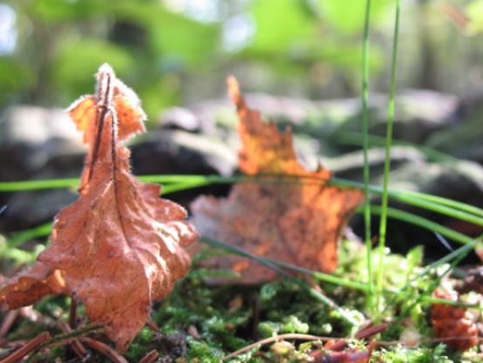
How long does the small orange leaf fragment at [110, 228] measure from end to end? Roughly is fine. Roughly 4 centimeters
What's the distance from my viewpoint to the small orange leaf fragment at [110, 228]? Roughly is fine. Roughly 12 centimeters
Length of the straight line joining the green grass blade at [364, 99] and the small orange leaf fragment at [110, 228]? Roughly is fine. Roughly 5 centimeters
